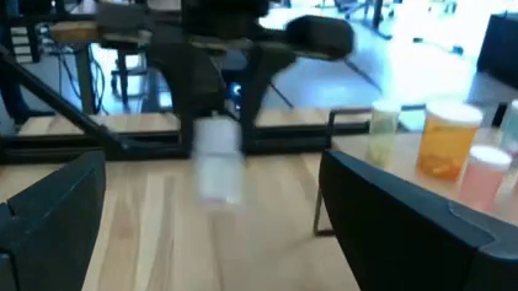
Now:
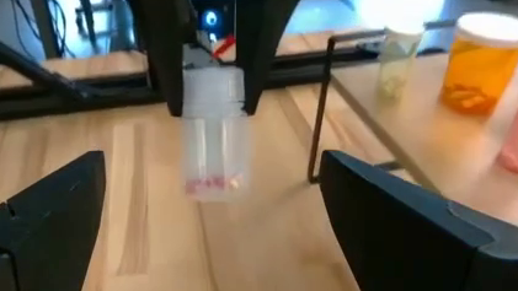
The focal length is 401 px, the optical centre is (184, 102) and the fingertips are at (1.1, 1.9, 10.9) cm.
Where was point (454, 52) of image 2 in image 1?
[425, 128]
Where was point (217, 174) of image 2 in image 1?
[219, 198]
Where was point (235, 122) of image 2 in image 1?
[233, 158]
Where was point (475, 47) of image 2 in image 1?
[440, 126]
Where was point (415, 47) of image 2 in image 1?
[393, 123]
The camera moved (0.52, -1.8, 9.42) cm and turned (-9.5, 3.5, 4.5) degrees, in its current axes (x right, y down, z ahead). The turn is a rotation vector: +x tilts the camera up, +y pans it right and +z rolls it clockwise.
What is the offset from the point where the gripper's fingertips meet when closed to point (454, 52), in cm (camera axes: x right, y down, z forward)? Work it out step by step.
Match in image 1: (425, 128)
Lens distortion: small
Without the rotation = (425, 128) rotated by (9.5, -3.5, -4.5) degrees = (393, 44)
Shift in x = 393 - 454 = -61 px
Pixels from centre = 393 - 184 = 209 px
Depth = (focal length · move right - pixels from centre · move ahead) / shift = (401 · 0.52 - 209 · 9.42) / (-61) = (208.52 - 1968.78) / (-61) = -1760.26 / (-61) = 28.9 cm
Right of the camera ≈ 19.7 cm
Down from the camera ≈ -3.7 cm
From the fingertips = (right, down, depth) - fingertips = (19.7, -3.7, 28.9) - (1.1, 1.9, 10.9) = (18.6, -5.6, 18.0) cm
Is that point where the fingertips would close? no
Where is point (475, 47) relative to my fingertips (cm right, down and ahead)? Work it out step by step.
Match in image 1: (440, 126)
Lens distortion: small
Without the rotation = (440, 126) rotated by (9.5, -3.5, -4.5) degrees = (407, 41)
Shift in x = 407 - 475 = -68 px
Pixels from centre = 407 - 184 = 223 px
Depth = (focal length · move right - pixels from centre · move ahead) / shift = (401 · 0.52 - 223 · 9.42) / (-68) = (208.52 - 2100.66) / (-68) = -1892.14 / (-68) = 27.8 cm
Right of the camera ≈ 20.5 cm
Down from the camera ≈ -3.9 cm
From the fingertips = (right, down, depth) - fingertips = (20.5, -3.9, 27.8) - (1.1, 1.9, 10.9) = (19.4, -5.8, 16.9) cm
Is that point where the fingertips would close? no
